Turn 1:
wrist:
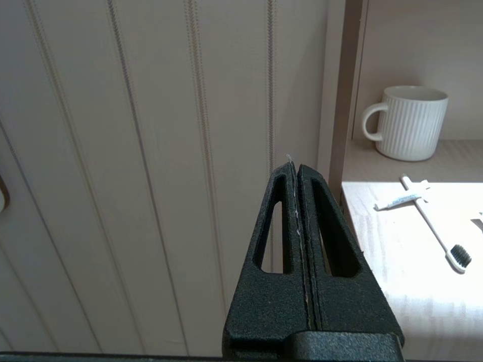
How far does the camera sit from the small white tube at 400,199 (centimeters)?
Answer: Roughly 37.8 cm
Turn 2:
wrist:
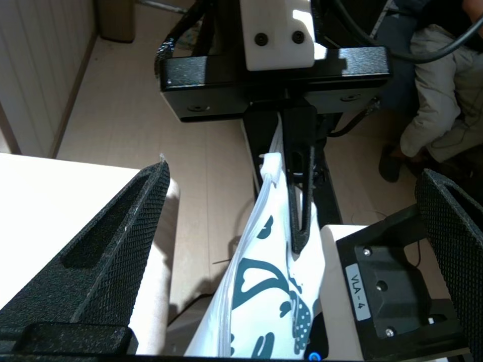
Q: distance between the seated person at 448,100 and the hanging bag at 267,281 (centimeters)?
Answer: Roughly 150.2 cm
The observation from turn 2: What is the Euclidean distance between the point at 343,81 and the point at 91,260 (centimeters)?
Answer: Roughly 12.3 cm
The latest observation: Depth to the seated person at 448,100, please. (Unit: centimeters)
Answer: Roughly 130.7 cm
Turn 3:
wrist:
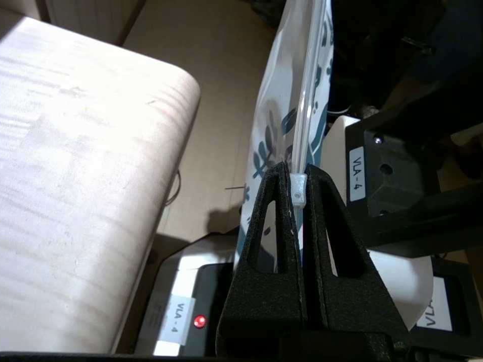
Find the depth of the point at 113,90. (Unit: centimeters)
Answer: Roughly 37.5 cm
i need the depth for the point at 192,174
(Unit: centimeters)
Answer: Roughly 119.8 cm
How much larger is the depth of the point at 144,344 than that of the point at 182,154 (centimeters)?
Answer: Roughly 29.6 cm
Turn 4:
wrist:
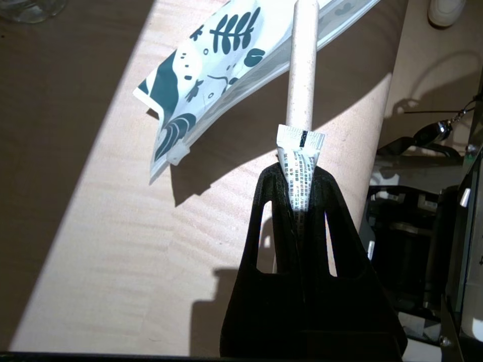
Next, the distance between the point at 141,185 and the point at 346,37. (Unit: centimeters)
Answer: Roughly 20.0 cm
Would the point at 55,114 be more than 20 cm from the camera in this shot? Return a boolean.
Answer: True
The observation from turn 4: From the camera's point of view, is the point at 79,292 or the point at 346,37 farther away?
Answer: The point at 346,37
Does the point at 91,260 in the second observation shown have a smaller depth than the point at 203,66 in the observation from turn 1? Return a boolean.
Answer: True
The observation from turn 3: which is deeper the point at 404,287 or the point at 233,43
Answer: The point at 233,43
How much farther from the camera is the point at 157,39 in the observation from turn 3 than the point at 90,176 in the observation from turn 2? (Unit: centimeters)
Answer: 109.4 cm
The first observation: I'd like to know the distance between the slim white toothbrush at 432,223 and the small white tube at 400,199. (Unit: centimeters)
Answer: Roughly 4.9 cm
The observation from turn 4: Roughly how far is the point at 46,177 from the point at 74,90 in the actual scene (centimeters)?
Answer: Roughly 7.1 cm
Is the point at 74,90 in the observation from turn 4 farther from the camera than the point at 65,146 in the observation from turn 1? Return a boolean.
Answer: False
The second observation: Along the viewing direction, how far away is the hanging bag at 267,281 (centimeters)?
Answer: Roughly 13.2 cm
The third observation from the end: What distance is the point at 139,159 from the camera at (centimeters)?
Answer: Roughly 135.9 cm
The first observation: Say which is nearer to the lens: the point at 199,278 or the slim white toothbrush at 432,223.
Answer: The slim white toothbrush at 432,223
